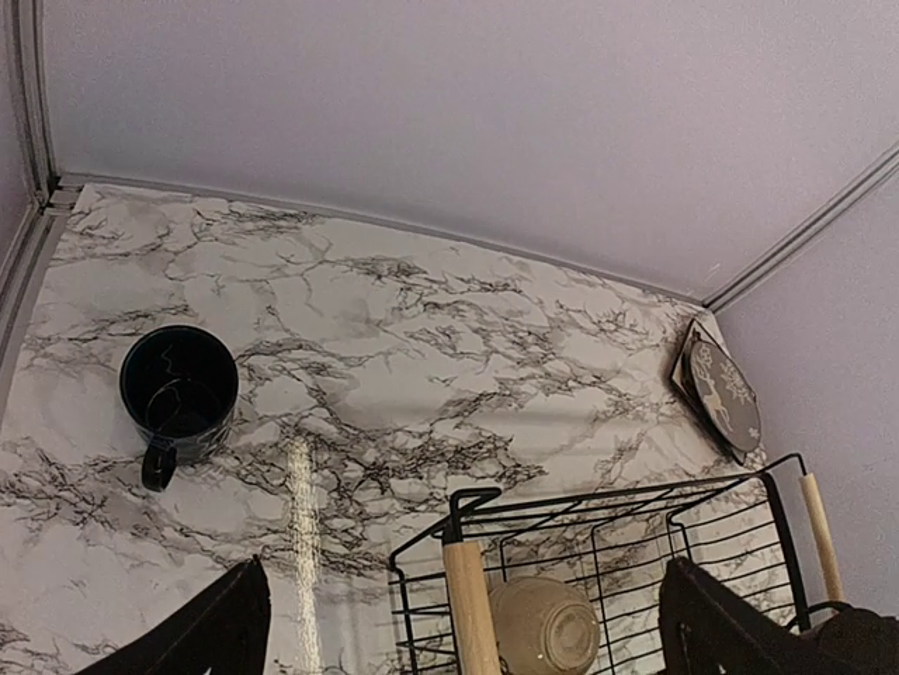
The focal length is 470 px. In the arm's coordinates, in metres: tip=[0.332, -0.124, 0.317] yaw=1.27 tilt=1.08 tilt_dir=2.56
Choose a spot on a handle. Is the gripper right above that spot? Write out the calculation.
Handle: pixel (469, 603)
Where the gripper would land: (283, 605)
Offset right in the image ≈ 0.064 m
Offset up in the image ≈ 0.003 m
Image right, in the arm's axes = (cos(yaw), sin(yaw)) = (cos(1.27), sin(1.27)) = (0.296, 0.955)
Image up, in the arm's axes = (-sin(yaw), cos(yaw)) = (-0.955, 0.296)
Move = offset right × image right + offset up × image up = 0.064 × (0.296, 0.955) + 0.003 × (-0.955, 0.296) = (0.016, 0.062) m
Target = tip + move = (0.332, -0.124) + (0.016, 0.062) = (0.348, -0.062) m
Distance to move = √(0.016² + 0.062²) = 0.064 m
Lined up (within 0.02 m)? 0.064 ≥ 0.02, so no
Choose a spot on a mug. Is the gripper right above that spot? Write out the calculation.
Mug: pixel (179, 371)
Where the gripper would land: (283, 605)
Offset right in the image ≈ -0.116 m
Offset up in the image ≈ 0.163 m
Image right, in the arm's axes = (cos(yaw), sin(yaw)) = (cos(1.27), sin(1.27)) = (0.296, 0.955)
Image up, in the arm's axes = (-sin(yaw), cos(yaw)) = (-0.955, 0.296)
Move = offset right × image right + offset up × image up = -0.116 × (0.296, 0.955) + 0.163 × (-0.955, 0.296) = (-0.190, -0.063) m
Target = tip + move = (0.332, -0.124) + (-0.190, -0.063) = (0.142, -0.187) m
Distance to move = √((-0.190)² + (-0.063)²) = 0.200 m
Lined up (within 0.02 m)? 0.200 ≥ 0.02, so no
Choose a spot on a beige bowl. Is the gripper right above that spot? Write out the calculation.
Beige bowl: pixel (544, 619)
Where the gripper would land: (283, 605)
Offset right in the image ≈ 0.189 m
Offset up in the image ≈ -0.006 m
Image right, in the arm's axes = (cos(yaw), sin(yaw)) = (cos(1.27), sin(1.27)) = (0.296, 0.955)
Image up, in the arm's axes = (-sin(yaw), cos(yaw)) = (-0.955, 0.296)
Move = offset right × image right + offset up × image up = 0.189 × (0.296, 0.955) + (-0.006) × (-0.955, 0.296) = (0.062, 0.179) m
Target = tip + move = (0.332, -0.124) + (0.062, 0.179) = (0.394, 0.055) m
Distance to move = √(0.062² + 0.179²) = 0.189 m
Lined up (within 0.02 m)? 0.189 ≥ 0.02, so no
